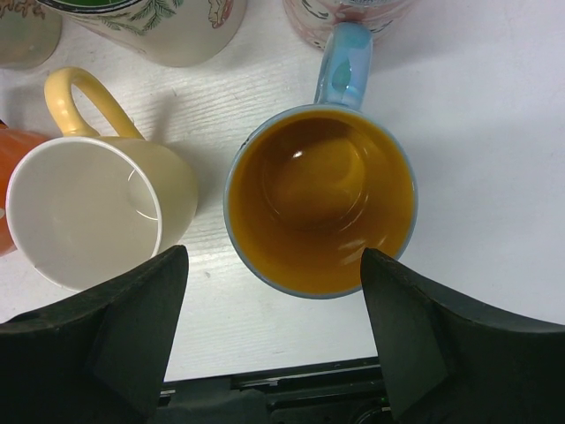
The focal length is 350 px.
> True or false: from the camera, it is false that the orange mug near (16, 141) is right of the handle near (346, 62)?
true
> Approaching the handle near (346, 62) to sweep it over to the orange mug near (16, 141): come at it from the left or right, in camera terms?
right
